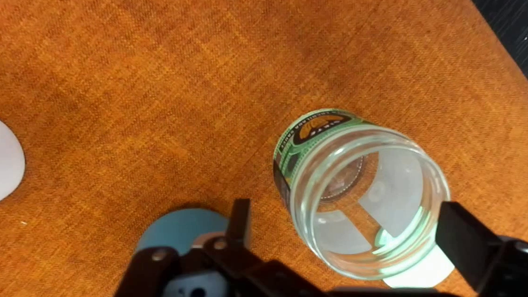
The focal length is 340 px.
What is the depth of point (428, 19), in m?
0.273
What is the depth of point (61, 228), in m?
0.266
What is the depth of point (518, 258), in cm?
10.9
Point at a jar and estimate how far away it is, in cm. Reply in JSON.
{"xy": [361, 183], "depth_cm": 28.8}
